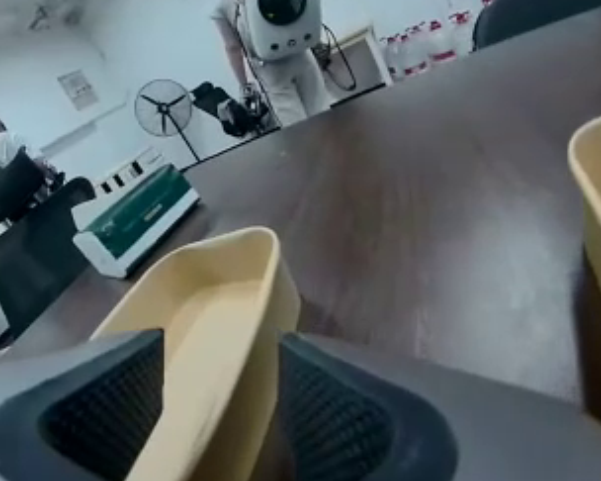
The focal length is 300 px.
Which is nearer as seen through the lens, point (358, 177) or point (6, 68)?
point (358, 177)

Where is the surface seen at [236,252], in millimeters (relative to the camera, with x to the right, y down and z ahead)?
(-42, 9, 197)

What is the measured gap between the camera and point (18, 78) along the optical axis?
6.813 ft

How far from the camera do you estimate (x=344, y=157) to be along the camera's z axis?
31.7 centimetres

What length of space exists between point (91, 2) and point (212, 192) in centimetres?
439.8

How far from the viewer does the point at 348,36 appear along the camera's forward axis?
1.86 metres

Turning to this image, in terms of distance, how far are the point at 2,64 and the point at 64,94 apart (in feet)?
2.76

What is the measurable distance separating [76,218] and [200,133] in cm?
358.2

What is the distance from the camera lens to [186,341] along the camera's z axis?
0.628ft

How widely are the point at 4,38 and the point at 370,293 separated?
14.413 ft

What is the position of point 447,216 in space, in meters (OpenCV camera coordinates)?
(0.092, -0.012, 0.187)

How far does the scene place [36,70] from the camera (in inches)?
88.71

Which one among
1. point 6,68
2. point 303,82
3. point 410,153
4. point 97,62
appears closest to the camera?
point 410,153

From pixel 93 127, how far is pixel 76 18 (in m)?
1.72

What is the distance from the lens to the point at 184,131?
3495 mm

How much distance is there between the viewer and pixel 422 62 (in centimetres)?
224.4

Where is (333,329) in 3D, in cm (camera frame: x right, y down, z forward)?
(1.8, 4.7, 16.5)

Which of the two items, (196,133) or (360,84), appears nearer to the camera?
(360,84)

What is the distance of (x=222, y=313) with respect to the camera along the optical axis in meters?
0.20

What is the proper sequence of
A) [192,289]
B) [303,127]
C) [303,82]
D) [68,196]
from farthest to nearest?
[303,82] > [68,196] > [303,127] > [192,289]

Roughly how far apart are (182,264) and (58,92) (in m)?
4.03

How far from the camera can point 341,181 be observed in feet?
0.92
